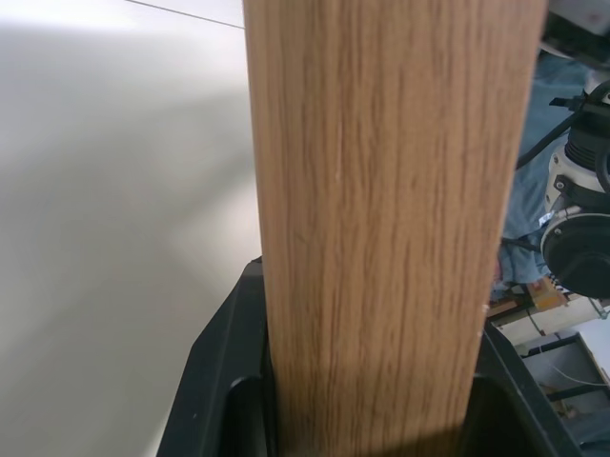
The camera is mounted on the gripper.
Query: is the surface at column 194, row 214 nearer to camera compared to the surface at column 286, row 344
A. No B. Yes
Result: A. No
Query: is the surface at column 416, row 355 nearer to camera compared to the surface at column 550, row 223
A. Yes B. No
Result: A. Yes
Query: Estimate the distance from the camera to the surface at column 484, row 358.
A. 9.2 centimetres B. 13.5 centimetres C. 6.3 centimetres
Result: C. 6.3 centimetres
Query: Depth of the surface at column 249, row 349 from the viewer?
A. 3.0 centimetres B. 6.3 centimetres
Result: B. 6.3 centimetres
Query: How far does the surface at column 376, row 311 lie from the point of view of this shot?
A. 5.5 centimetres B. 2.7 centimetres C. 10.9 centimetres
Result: A. 5.5 centimetres
